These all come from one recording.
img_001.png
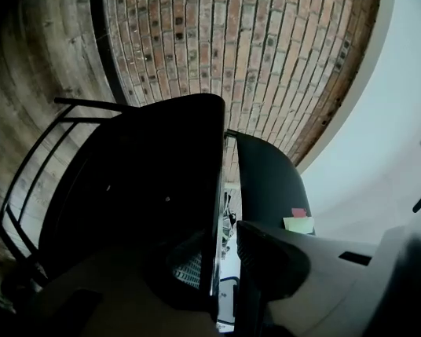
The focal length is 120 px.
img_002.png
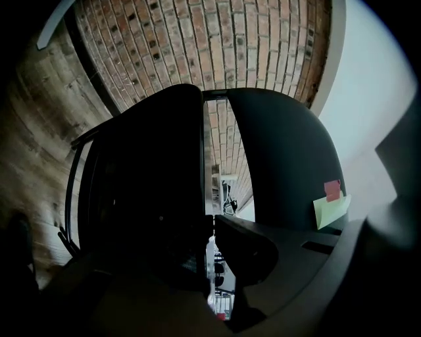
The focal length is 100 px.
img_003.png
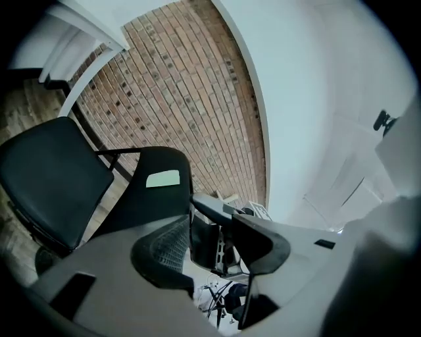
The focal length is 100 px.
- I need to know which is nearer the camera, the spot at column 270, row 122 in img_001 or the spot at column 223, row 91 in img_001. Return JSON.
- {"estimate": "spot at column 223, row 91 in img_001"}
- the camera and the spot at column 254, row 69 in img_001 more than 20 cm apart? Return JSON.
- {"estimate": true}
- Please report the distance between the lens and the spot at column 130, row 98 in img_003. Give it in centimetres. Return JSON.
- {"estimate_cm": 50.6}
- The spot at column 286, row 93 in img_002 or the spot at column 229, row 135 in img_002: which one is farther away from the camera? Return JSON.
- {"estimate": "spot at column 229, row 135 in img_002"}
